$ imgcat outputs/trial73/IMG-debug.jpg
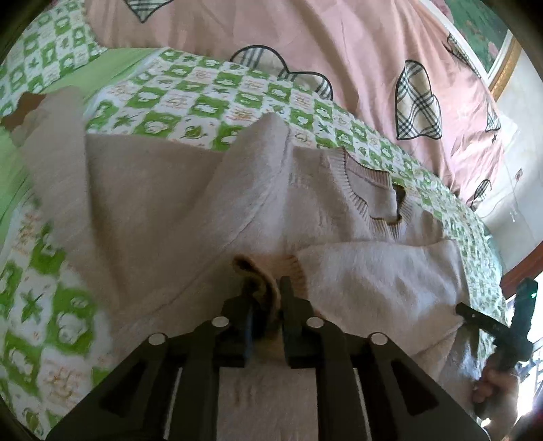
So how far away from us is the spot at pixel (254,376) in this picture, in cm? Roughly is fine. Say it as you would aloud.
eleven centimetres
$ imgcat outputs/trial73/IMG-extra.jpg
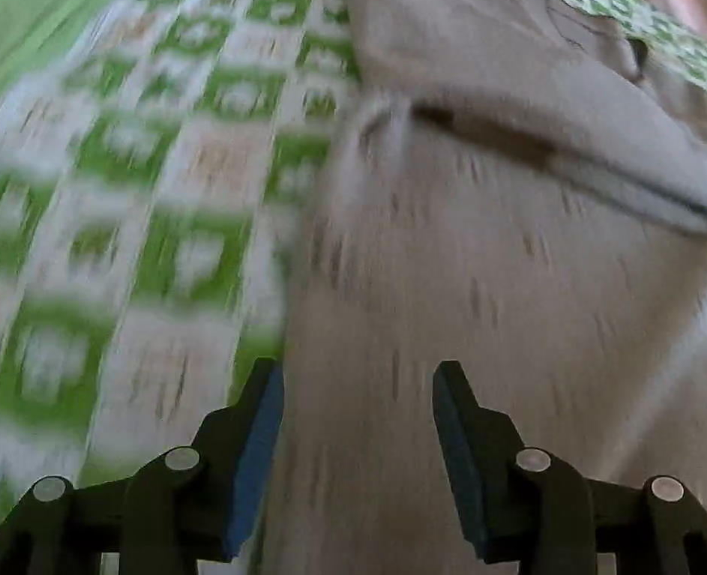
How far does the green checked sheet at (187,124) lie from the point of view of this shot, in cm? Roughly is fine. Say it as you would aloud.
nineteen centimetres
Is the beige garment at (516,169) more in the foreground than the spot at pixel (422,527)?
nope
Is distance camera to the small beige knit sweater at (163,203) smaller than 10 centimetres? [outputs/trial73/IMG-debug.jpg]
nope
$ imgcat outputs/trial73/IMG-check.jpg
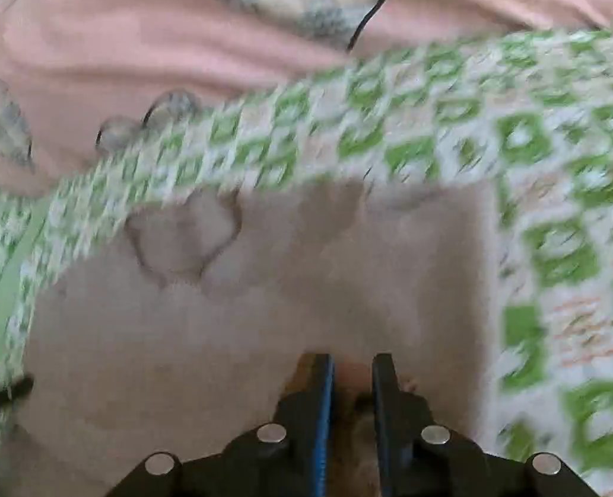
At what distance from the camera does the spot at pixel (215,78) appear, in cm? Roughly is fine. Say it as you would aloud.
thirty-nine centimetres
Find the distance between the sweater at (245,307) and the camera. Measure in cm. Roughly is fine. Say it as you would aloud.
twenty-three centimetres
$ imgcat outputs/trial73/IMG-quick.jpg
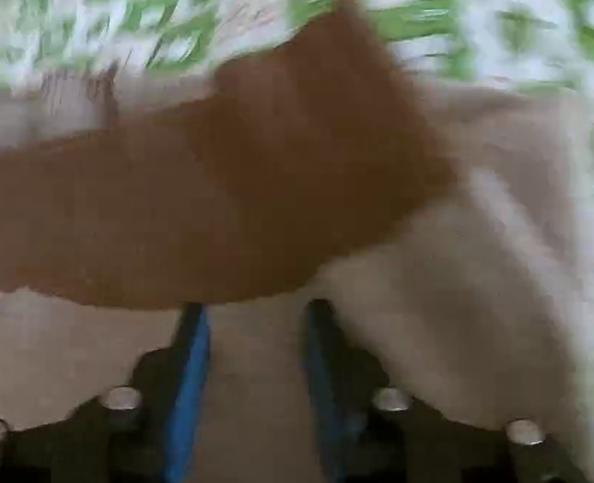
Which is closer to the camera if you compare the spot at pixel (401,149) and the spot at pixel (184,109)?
the spot at pixel (401,149)
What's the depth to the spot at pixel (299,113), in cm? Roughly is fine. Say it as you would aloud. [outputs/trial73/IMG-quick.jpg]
thirteen centimetres
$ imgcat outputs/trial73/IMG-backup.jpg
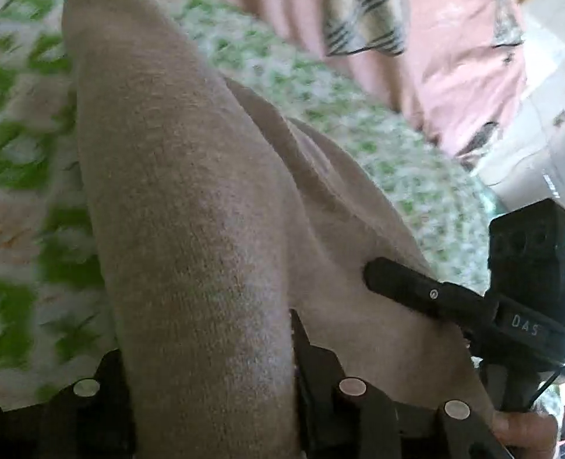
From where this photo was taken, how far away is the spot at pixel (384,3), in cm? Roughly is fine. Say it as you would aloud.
forty-five centimetres
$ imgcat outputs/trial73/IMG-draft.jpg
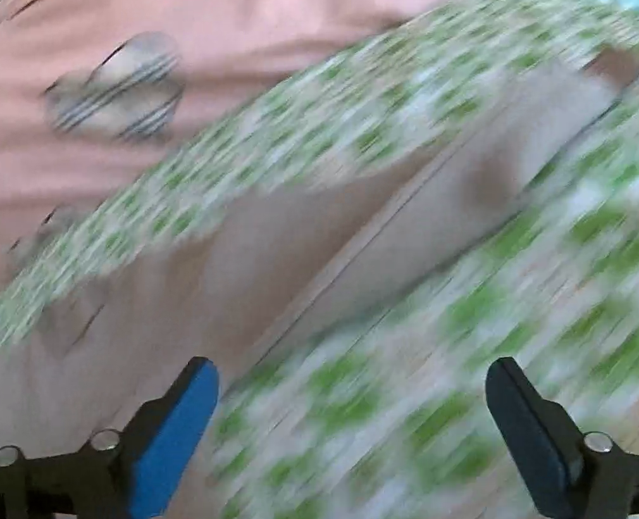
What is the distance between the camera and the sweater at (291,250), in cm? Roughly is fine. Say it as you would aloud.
twenty-seven centimetres
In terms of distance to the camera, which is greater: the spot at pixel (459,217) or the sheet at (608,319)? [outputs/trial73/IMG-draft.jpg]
the spot at pixel (459,217)
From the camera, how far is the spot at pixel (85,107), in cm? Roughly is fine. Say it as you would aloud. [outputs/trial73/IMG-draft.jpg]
forty-four centimetres
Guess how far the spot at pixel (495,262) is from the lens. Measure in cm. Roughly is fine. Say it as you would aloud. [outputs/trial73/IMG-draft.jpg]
eighteen centimetres
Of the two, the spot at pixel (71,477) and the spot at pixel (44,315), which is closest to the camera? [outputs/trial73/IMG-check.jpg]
the spot at pixel (71,477)
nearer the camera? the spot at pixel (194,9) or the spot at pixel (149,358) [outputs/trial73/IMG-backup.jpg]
the spot at pixel (149,358)
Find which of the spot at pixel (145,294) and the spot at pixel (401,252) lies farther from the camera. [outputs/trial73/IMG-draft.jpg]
the spot at pixel (145,294)
